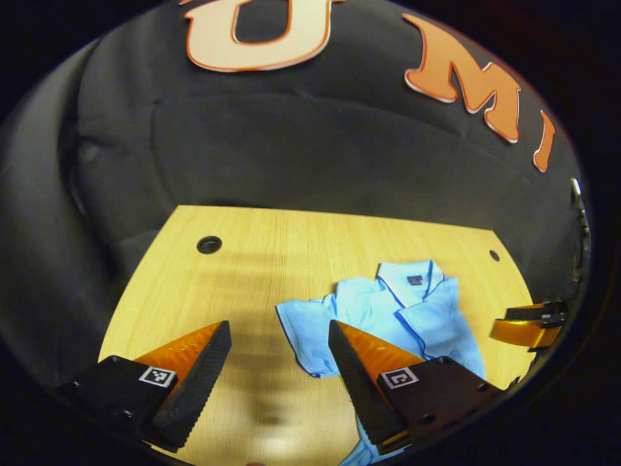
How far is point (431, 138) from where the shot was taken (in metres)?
0.34

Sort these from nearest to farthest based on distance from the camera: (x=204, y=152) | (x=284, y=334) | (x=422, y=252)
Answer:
(x=284, y=334), (x=204, y=152), (x=422, y=252)

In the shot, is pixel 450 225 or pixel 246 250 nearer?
pixel 246 250

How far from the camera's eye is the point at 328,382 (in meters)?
0.23

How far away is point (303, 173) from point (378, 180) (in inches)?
6.62

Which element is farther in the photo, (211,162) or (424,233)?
(424,233)

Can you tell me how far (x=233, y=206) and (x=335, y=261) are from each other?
285 millimetres

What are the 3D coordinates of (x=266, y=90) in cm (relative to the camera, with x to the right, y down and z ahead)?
(-6.7, -29.2, 28.1)

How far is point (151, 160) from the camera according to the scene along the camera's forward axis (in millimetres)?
352

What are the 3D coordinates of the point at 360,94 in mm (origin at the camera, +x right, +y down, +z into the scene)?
(100, -279, 284)

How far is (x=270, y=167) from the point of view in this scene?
411mm

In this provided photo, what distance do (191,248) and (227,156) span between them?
236 millimetres

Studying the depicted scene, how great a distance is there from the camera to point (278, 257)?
407mm

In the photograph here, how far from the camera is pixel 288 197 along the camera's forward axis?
18.62 inches

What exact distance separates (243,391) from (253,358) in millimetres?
66

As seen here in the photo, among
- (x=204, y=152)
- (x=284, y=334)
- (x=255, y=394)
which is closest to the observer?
(x=255, y=394)

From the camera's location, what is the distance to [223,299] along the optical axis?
0.32 meters

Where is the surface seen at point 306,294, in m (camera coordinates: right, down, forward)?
(-0.004, 0.124, 0.351)

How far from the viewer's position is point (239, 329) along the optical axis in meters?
0.28

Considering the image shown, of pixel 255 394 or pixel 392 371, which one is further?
pixel 255 394

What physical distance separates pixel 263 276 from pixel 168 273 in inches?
7.70

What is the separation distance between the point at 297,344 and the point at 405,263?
311mm

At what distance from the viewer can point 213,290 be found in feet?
1.07
